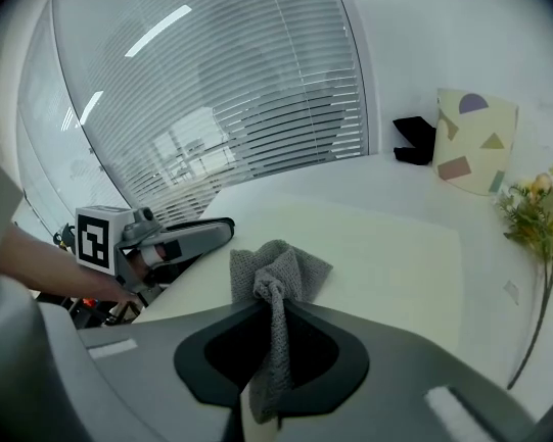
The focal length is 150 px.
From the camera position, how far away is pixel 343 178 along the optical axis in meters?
0.344

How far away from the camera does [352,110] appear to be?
364mm

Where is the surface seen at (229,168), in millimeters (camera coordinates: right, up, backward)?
(-168, 187, -527)

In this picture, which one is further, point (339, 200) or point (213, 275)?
point (339, 200)

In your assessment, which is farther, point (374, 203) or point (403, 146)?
point (403, 146)

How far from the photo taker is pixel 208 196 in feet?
2.010

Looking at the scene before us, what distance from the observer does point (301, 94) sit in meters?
0.360

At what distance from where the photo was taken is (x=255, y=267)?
0.384ft

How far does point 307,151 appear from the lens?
0.464 m

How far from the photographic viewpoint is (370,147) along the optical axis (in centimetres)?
39.1

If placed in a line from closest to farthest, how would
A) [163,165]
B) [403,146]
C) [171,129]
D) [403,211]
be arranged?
[403,211] < [403,146] < [171,129] < [163,165]

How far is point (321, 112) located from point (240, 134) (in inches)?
9.94

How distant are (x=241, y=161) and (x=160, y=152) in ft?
1.077

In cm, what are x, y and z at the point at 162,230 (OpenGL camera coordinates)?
(-15.2, -1.2, -17.8)

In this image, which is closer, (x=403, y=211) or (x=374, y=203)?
(x=403, y=211)

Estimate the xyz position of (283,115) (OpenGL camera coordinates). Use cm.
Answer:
(2.1, 30.9, -40.4)

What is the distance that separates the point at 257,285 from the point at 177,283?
0.116 m

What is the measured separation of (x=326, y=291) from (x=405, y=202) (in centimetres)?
22.7

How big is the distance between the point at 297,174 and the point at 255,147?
0.560ft

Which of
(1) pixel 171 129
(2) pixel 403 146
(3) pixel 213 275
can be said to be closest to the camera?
(3) pixel 213 275

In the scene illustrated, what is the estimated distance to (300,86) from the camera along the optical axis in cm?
34.5

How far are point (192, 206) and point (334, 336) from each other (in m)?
0.734

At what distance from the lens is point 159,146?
467mm
